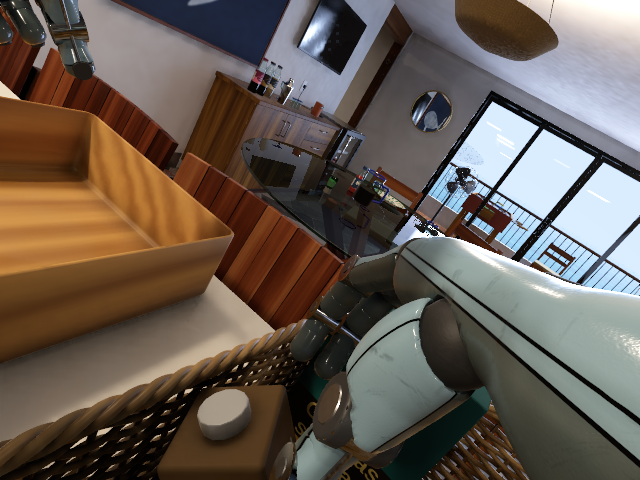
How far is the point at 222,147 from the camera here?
308.6cm

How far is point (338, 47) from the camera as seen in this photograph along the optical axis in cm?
397.6

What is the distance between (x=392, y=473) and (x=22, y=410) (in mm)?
258

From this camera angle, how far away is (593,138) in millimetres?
4575

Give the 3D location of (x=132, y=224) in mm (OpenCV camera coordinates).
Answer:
(-242, -20, 511)

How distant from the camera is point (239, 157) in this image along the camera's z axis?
3130 mm

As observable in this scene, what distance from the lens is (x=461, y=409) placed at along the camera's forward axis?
25.1 centimetres

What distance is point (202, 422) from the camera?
0.579 feet

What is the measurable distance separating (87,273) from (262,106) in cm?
286.9

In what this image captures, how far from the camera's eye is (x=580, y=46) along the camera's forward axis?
2.745 meters

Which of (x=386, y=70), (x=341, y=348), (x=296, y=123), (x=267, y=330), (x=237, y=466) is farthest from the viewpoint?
(x=386, y=70)

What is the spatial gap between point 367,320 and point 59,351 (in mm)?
259

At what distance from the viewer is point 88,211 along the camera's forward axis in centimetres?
48.8

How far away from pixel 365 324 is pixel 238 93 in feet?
9.960

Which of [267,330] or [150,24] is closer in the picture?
[267,330]

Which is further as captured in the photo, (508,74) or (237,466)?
(508,74)

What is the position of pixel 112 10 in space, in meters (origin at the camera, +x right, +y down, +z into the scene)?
(-1.135, -1.256, 2.161)

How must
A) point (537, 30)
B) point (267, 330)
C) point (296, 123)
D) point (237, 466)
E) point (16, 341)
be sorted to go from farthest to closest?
point (296, 123), point (537, 30), point (267, 330), point (16, 341), point (237, 466)

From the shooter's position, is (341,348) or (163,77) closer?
(341,348)

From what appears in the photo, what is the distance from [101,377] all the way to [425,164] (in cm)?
548.4

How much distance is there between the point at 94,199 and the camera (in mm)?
516

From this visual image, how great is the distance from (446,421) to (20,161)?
1.810 feet

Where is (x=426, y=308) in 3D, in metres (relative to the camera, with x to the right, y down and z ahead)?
(0.030, 0.019, 0.111)
